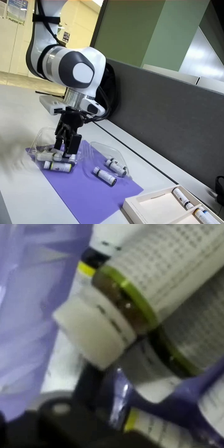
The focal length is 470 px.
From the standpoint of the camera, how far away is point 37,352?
189 millimetres

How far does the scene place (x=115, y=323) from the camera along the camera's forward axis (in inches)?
5.37

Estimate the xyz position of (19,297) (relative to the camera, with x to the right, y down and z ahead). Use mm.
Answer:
(-35, -15, 183)

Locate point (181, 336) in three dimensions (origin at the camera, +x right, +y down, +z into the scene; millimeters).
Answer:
(22, 0, 149)

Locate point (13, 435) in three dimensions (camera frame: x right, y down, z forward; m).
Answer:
(-0.023, 0.024, 0.114)

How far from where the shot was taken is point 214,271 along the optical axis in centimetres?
14.2

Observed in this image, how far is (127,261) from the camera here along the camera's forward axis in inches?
5.45

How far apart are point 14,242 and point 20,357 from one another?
46 millimetres

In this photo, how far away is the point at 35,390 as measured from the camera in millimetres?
194

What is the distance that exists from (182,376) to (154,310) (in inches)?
1.18

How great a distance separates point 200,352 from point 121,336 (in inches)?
1.10

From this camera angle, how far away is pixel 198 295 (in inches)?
5.86

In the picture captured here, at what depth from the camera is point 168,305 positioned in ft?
0.449

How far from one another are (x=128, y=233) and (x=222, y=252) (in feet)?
0.101

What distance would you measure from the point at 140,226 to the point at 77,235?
3.2 cm

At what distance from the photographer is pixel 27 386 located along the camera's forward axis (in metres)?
0.194

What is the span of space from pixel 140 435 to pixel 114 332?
0.044 m

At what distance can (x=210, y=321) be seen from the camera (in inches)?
5.73
